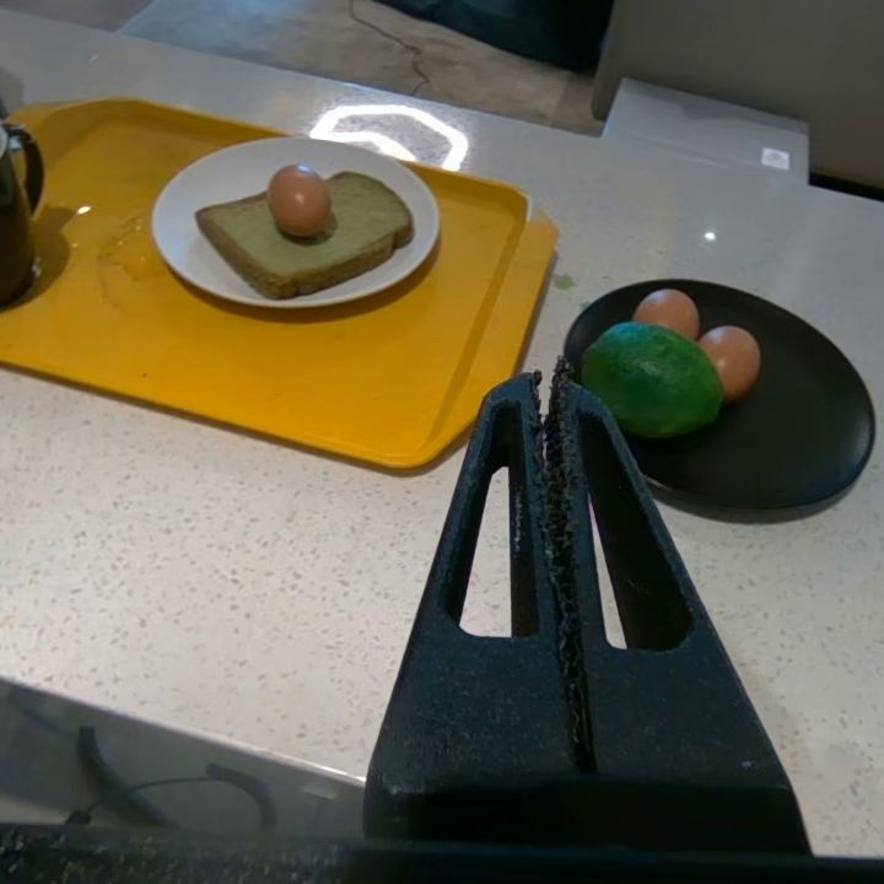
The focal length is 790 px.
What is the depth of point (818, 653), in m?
0.408
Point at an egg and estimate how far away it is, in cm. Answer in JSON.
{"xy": [295, 194], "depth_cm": 53.0}
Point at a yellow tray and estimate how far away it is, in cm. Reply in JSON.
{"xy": [360, 378], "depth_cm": 50.2}
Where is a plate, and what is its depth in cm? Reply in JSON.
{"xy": [230, 173], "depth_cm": 59.8}
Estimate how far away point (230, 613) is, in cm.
39.5
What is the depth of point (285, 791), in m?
0.371
